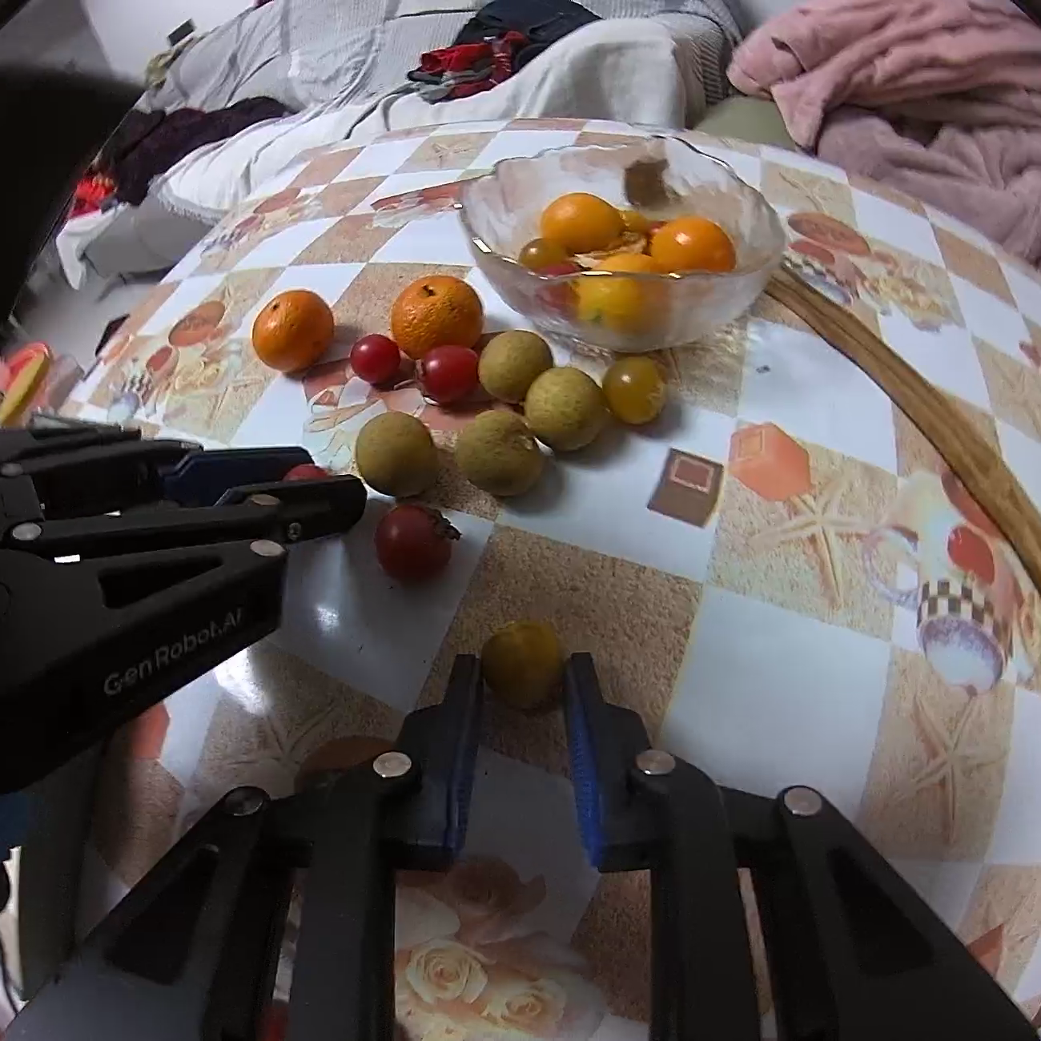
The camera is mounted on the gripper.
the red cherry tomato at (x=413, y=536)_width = 2.3 centimeters
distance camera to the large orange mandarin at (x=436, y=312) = 16.3 centimeters
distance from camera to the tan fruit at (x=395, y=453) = 14.4 centimeters
